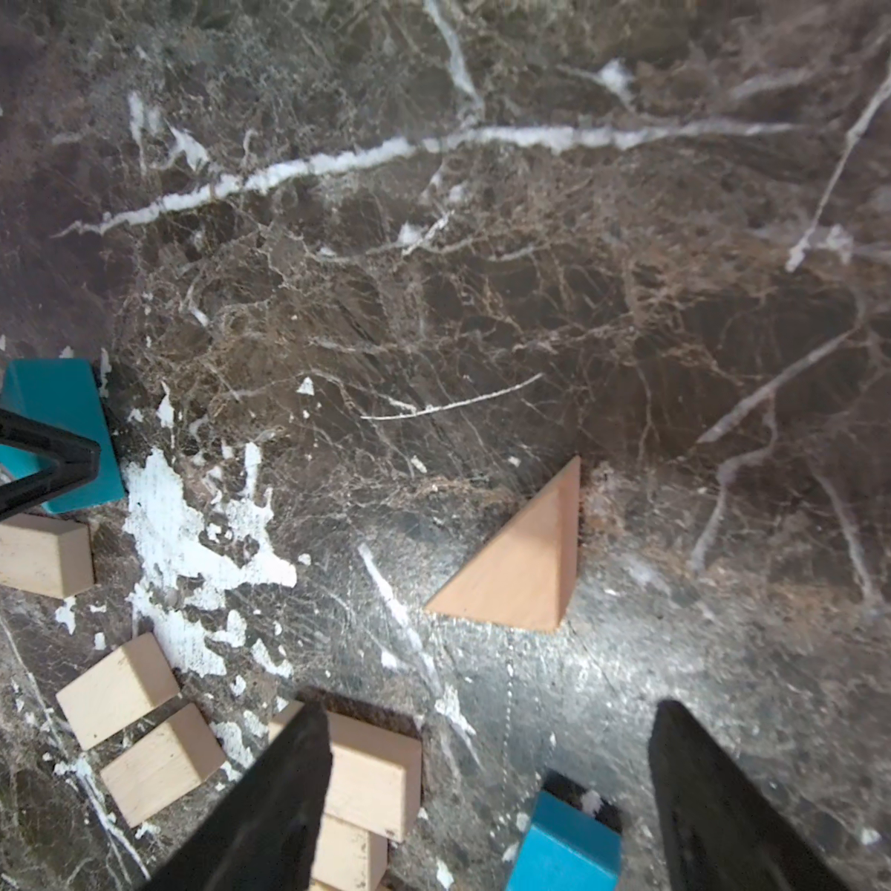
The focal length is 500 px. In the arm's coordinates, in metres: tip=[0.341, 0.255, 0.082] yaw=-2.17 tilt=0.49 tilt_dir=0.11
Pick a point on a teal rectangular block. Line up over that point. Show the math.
Teal rectangular block: pixel (569, 855)
Going straight down, the gripper lands at: (542, 635)
Gap right in the picture ~ 0.006 m
Gap up in the picture ~ -0.075 m
Picture right, in the arm's axes = (cos(yaw), sin(yaw)) = (cos(-2.17), sin(-2.17)) = (-0.564, -0.826)
Picture up, in the arm's axes = (-sin(yaw), cos(yaw)) = (0.826, -0.564)
Move = gap right * picture right + gap up * picture up = 0.006 * (-0.564, -0.826) + (-0.075) * (0.826, -0.564) = (-0.065, 0.037) m
Goal = tip + move = (0.341, 0.255) + (-0.065, 0.037) = (0.276, 0.292) m
Length of the move = sqrt((-0.065)**2 + 0.037**2) = 0.075 m
Lined up before moving (within 0.02 m)? 0.075 >= 0.02, so no
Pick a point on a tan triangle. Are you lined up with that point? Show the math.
Tan triangle: pixel (510, 586)
Going straight down, the gripper lands at: (542, 635)
Gap right in the picture ~ -0.008 m
Gap up in the picture ~ 0.012 m
Picture right, in the arm's axes = (cos(yaw), sin(yaw)) = (cos(-2.17), sin(-2.17)) = (-0.564, -0.826)
Picture up, in the arm's axes = (-sin(yaw), cos(yaw)) = (0.826, -0.564)
Move = gap right * picture right + gap up * picture up = -0.008 * (-0.564, -0.826) + 0.012 * (0.826, -0.564) = (0.014, 0.000) m
Goal = tip + move = (0.341, 0.255) + (0.014, 0.000) = (0.355, 0.255) m
Length of the move = sqrt(0.014**2 + 0.000**2) = 0.014 m
Lined up (within 0.02 m)? 0.014 < 0.02, so yes
